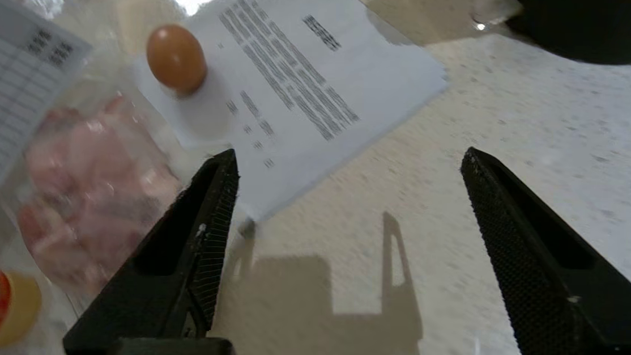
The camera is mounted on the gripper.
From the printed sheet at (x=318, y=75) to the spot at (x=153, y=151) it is 12.3 cm.
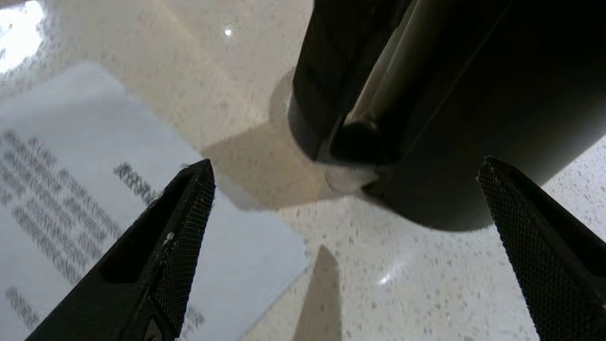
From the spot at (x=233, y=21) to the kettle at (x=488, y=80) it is 21.8 cm.
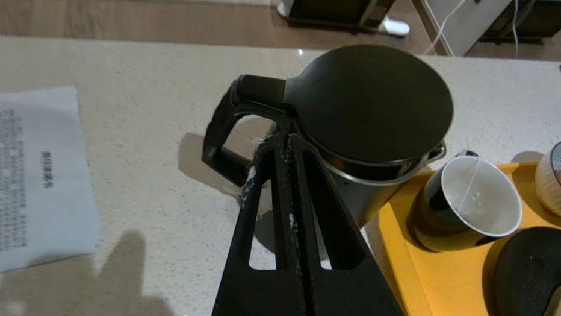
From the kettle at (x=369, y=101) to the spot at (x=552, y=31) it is 238.8 cm.
